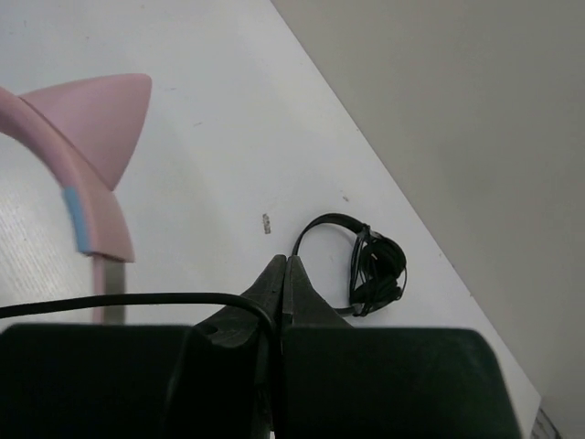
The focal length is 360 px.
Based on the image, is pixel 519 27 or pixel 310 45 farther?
pixel 310 45

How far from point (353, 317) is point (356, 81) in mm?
428

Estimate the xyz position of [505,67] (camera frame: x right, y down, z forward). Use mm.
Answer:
(288, -210, 498)

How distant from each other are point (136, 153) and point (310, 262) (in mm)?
273

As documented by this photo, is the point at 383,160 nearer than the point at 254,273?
No

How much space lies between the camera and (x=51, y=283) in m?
0.35

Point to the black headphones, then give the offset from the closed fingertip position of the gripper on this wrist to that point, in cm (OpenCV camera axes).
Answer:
[370, 264], offset (10.6, 4.9, 36.3)

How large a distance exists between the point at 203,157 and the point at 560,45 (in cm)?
48.5

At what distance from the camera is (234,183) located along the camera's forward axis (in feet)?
1.66

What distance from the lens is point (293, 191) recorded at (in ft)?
1.83

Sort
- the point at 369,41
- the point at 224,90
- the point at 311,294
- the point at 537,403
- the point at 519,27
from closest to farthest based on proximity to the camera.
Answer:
the point at 311,294 < the point at 519,27 < the point at 224,90 < the point at 369,41 < the point at 537,403

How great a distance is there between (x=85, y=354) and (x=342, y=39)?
71.5 centimetres

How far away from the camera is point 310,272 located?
1.683ft

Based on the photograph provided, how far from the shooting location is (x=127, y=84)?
14.7 cm

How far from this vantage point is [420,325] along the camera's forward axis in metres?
0.59

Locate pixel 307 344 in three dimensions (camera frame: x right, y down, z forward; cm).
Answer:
(0.1, 1.2, 3.3)

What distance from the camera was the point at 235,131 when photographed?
0.54 meters

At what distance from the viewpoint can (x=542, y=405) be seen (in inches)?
26.82
